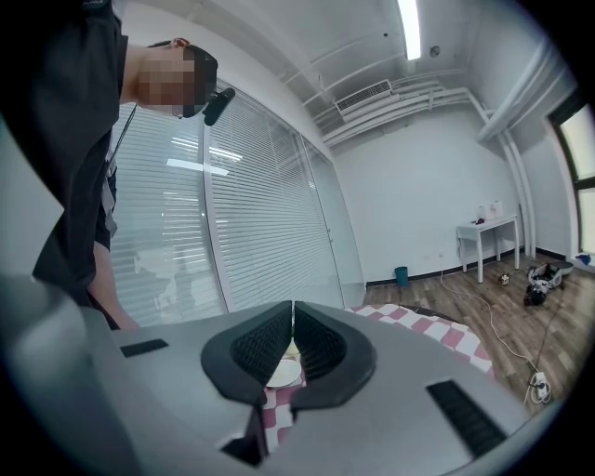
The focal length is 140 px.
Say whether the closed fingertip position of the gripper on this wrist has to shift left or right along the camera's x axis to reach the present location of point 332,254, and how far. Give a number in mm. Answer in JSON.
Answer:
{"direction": "right", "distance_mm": 348}

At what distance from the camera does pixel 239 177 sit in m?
0.664

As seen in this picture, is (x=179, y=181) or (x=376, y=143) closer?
(x=179, y=181)

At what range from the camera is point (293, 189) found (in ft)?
3.457

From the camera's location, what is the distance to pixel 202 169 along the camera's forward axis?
0.505 metres

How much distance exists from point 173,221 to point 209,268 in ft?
0.700

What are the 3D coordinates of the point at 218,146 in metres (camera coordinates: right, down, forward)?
(-0.400, -0.448, 0.582)

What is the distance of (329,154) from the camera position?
2.279m

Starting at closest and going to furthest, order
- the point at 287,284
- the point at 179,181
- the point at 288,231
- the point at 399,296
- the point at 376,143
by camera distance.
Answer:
the point at 179,181
the point at 287,284
the point at 288,231
the point at 399,296
the point at 376,143

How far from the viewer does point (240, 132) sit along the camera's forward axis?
0.724 m

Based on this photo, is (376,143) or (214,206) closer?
(214,206)

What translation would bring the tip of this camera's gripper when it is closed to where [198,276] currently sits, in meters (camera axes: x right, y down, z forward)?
(-0.345, 0.094, 0.322)

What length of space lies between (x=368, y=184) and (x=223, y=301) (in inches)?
100.30

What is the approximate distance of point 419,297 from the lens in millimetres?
1467

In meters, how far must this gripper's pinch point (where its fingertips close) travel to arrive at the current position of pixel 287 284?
0.702

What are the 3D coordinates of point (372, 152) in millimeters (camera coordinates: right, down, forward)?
(1319, -1457, 2103)

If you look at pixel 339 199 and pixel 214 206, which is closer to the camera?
pixel 214 206

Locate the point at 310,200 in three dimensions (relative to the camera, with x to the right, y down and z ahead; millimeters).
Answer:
(121, -317, 1245)

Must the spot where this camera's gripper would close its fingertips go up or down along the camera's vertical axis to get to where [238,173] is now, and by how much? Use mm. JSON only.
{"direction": "up", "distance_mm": 375}

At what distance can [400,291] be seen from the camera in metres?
1.794

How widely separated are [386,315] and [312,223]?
2.759ft

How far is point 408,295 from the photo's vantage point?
1.625 metres

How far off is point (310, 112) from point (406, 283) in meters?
3.368

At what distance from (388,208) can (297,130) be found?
1.816 metres

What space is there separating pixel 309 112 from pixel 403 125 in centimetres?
173.5

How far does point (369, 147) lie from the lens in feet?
6.932

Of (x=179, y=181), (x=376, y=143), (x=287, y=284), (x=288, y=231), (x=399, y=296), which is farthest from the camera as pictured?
(x=376, y=143)
